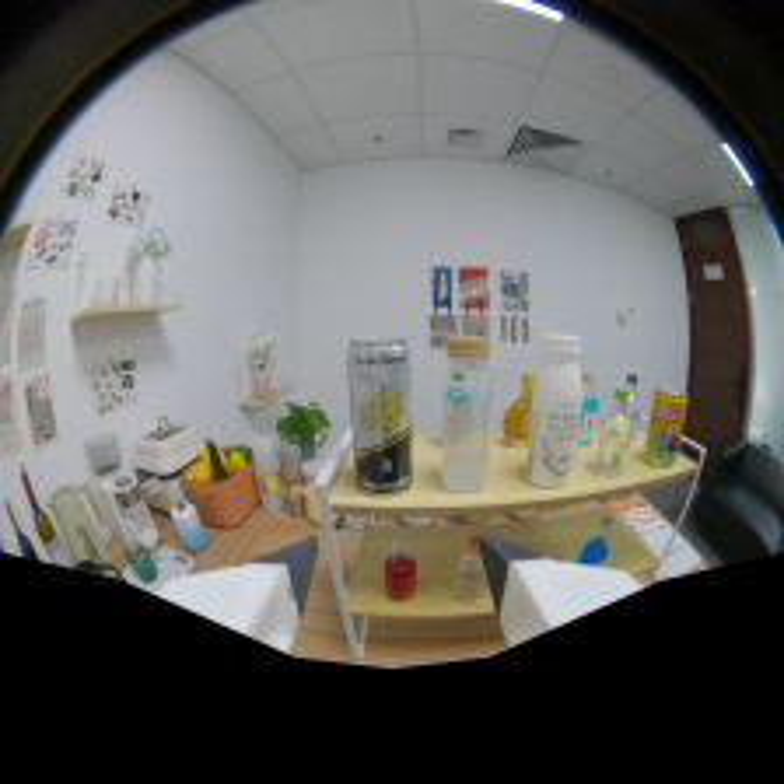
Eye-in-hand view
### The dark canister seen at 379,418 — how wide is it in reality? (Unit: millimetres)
52 millimetres

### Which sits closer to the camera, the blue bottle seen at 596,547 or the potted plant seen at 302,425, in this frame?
the blue bottle

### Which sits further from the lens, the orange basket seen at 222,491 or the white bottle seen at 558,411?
the orange basket

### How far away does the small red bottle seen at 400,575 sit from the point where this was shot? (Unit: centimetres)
30.8 centimetres

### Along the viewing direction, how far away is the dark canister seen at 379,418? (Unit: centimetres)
25.8 centimetres

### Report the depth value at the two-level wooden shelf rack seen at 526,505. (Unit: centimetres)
25.1 centimetres

